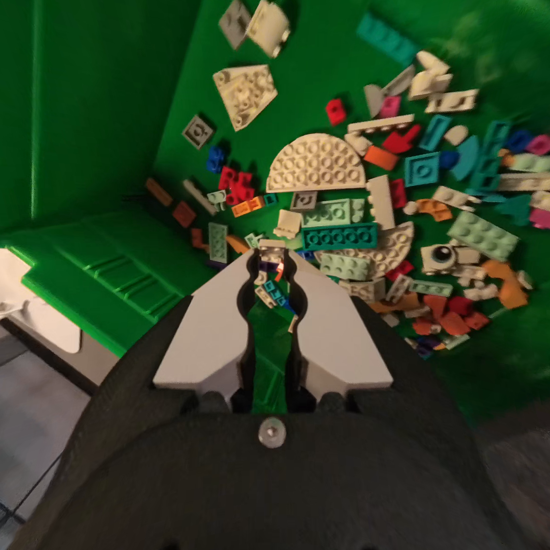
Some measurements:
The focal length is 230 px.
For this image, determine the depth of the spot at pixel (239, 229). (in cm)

roughly 18.4cm

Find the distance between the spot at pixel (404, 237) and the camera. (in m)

roughly 0.147m

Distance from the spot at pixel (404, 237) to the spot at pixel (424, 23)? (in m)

roughly 0.099m

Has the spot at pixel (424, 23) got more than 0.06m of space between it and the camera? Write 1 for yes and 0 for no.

1

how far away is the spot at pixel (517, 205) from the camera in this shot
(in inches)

roughly 4.8in

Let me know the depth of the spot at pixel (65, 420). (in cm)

roughly 189.5cm

